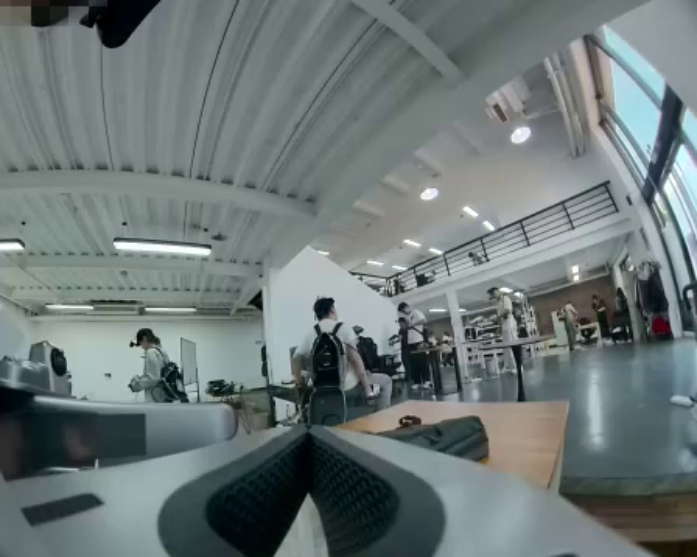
does the camera sit more than 3 meters from the surface at (156, 128)
Return a boolean. False
does the camera sit more than 1 meter from the surface at (235, 109)
Return a boolean. True
does the camera sit more than 0.9 meters from the surface at (339, 388)
Return a boolean. True
does the camera sit more than 7.1 meters from the surface at (313, 212)
Return a boolean. False
does the camera sit more than 2.5 meters from the surface at (280, 122)
Return a boolean. False
does the camera sit more than 1.2 meters from the surface at (161, 395)
Return a boolean. True
Distance, the surface at (235, 109) to the surface at (229, 140)? A rough figure will do. 0.3 meters.
Give the depth of the surface at (229, 140) relative to the camera. A rough figure will do. 1.8 meters.
